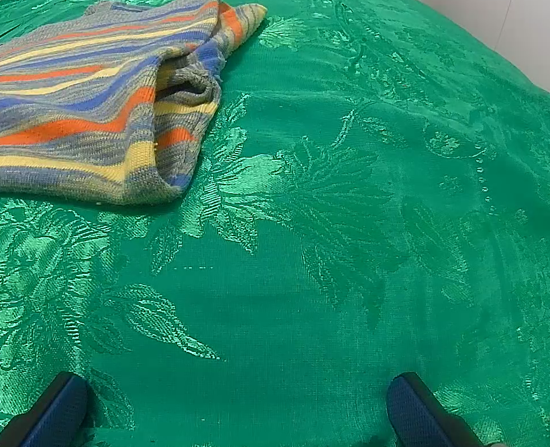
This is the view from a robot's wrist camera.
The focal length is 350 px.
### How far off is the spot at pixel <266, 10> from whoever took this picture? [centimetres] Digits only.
27.4

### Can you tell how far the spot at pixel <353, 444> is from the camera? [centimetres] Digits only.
8.2

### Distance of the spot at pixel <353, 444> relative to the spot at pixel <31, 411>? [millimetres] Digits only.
86

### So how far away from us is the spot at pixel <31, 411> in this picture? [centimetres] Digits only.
6.2

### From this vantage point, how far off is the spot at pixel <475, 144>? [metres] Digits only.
0.145

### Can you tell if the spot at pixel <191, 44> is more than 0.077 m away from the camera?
yes

